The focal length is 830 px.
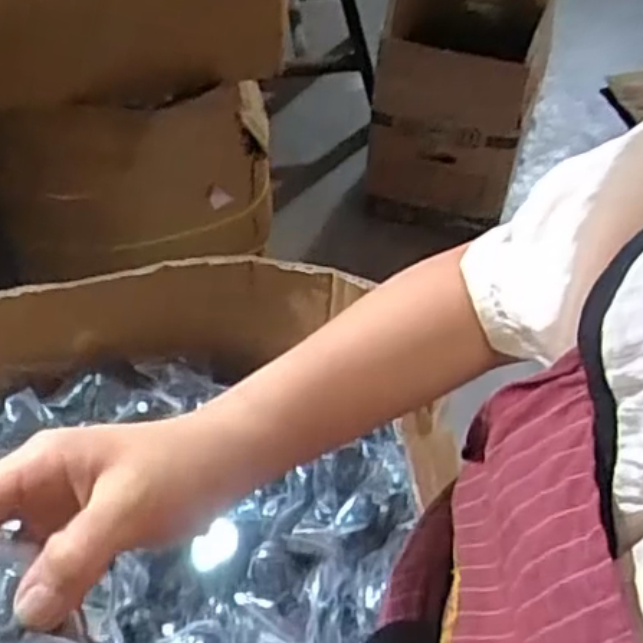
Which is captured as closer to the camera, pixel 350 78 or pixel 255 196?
pixel 255 196

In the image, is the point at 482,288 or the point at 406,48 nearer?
the point at 482,288

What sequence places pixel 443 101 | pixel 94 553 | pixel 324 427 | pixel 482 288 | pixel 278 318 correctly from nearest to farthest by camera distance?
pixel 94 553 → pixel 324 427 → pixel 482 288 → pixel 278 318 → pixel 443 101

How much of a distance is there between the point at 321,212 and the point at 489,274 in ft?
4.541

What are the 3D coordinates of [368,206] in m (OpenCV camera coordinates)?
(0.100, -0.242, 1.755)

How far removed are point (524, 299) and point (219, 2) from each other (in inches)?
34.26

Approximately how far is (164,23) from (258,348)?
539mm

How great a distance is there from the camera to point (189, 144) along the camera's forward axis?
1.399 metres

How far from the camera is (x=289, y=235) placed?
1.815m

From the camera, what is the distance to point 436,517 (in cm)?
50.0

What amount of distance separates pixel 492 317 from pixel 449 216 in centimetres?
133.3

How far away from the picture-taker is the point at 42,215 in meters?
1.446

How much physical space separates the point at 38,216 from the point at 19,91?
0.900 ft

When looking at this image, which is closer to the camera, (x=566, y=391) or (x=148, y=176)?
(x=566, y=391)

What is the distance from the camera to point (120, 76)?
4.043 feet

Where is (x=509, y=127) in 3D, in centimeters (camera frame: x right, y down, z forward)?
(35.5, -36.6, 157.9)

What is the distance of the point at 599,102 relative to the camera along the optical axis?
6.845ft

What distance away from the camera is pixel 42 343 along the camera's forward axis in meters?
0.826

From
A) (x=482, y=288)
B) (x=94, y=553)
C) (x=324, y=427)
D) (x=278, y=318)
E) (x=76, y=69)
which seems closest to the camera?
(x=94, y=553)

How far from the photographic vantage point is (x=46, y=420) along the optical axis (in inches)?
32.47

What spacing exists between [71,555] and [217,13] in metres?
0.990

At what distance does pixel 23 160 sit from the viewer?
4.454ft

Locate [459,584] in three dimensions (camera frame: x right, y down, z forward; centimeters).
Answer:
(6.6, 12.5, 40.2)
